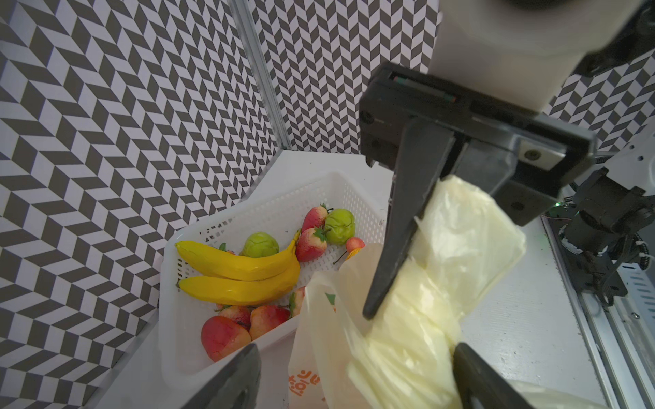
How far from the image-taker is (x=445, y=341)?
8.2 centimetres

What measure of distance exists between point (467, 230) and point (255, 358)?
9.0 centimetres

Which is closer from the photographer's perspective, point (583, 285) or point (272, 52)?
point (583, 285)

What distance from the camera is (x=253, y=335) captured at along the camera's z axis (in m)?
0.336

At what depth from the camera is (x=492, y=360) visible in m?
0.336

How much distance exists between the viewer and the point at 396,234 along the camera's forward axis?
0.299ft

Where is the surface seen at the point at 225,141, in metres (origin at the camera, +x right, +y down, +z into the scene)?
(-0.312, -0.190, 0.565)

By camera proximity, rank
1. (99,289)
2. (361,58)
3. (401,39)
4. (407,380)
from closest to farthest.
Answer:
(407,380) → (99,289) → (401,39) → (361,58)

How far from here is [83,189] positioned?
333 mm

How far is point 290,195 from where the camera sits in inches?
18.41

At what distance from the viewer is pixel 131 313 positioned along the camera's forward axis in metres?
0.408

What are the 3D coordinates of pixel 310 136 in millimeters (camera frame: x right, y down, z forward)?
(-133, -268, 756)

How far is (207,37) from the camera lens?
0.488 m

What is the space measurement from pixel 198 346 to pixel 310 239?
0.218m

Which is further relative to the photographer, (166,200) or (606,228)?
(166,200)

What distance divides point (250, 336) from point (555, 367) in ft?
1.427

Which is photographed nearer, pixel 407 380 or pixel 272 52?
pixel 407 380

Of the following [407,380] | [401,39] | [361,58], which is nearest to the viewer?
[407,380]

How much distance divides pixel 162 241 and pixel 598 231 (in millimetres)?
778

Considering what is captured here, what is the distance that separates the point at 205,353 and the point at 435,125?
38.7 cm

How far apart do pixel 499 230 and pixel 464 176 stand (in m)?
0.023

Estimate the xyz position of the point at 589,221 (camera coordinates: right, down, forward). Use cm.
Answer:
(40.3, -0.7, 38.9)

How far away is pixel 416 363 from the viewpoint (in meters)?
0.079
